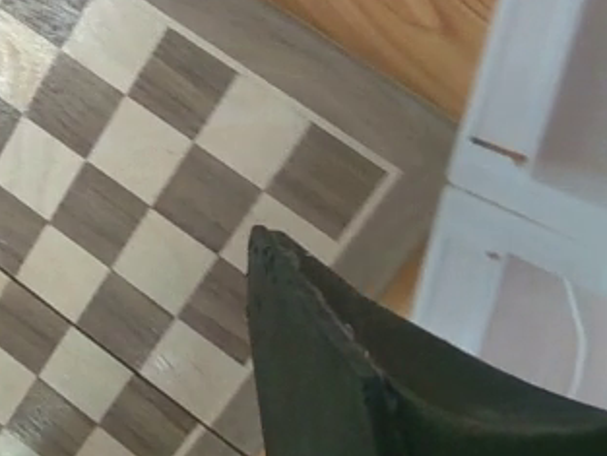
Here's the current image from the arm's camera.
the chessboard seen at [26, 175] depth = 31.1 cm
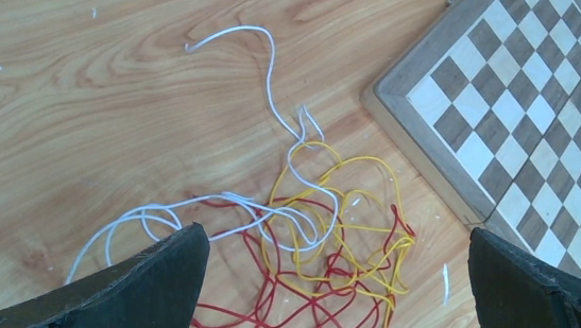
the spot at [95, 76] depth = 30.3 cm
